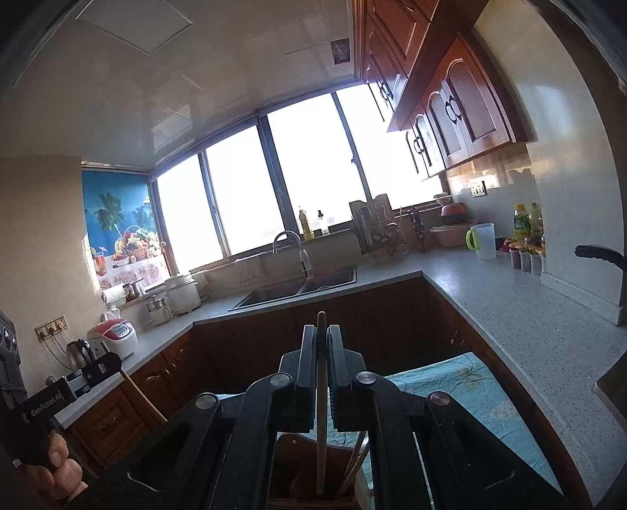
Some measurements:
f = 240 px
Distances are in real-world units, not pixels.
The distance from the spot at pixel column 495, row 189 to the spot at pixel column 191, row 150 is 8.0ft.
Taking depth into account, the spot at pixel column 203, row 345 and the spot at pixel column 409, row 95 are 6.3ft apart.
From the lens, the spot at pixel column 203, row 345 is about 4.7ft away.
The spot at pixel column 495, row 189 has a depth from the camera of 3.3ft.
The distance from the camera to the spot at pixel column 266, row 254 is 5.9ft.
